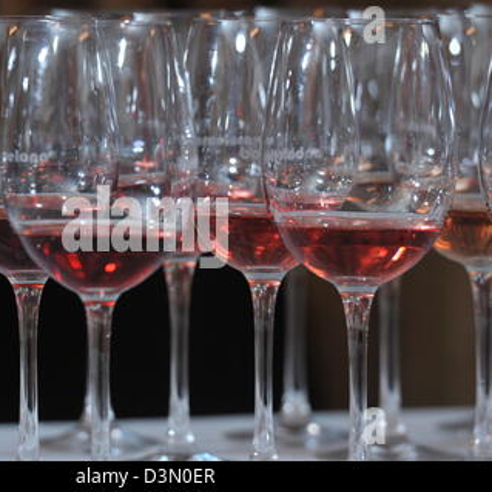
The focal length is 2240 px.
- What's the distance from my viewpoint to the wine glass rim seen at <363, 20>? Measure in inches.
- 35.8 inches
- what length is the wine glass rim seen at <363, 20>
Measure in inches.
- 2.5 inches
